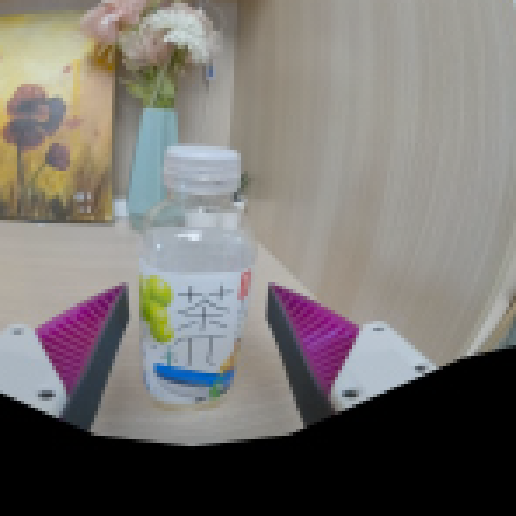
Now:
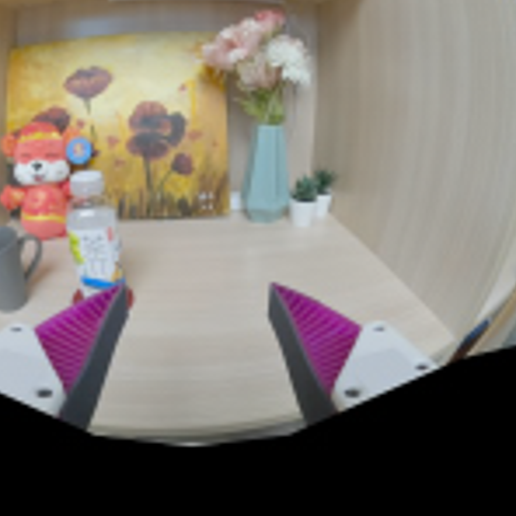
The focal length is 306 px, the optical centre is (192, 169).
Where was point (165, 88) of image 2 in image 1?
[49, 70]
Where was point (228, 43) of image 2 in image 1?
[107, 8]
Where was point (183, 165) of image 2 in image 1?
[58, 157]
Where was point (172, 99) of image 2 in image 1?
[54, 81]
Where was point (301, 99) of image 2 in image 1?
[215, 91]
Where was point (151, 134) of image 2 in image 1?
[28, 120]
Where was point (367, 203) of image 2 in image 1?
[284, 209]
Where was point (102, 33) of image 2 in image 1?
[3, 15]
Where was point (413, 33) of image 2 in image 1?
out of view
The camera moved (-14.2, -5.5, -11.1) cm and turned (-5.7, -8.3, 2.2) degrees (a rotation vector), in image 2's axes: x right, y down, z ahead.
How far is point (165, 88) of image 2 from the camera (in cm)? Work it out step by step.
Match in image 1: (49, 70)
Lens distortion: too large to triangulate
Estimated depth: about 61.8 cm
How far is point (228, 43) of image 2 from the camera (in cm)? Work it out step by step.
Match in image 1: (107, 8)
Lens distortion: too large to triangulate
Estimated depth: about 50.5 cm
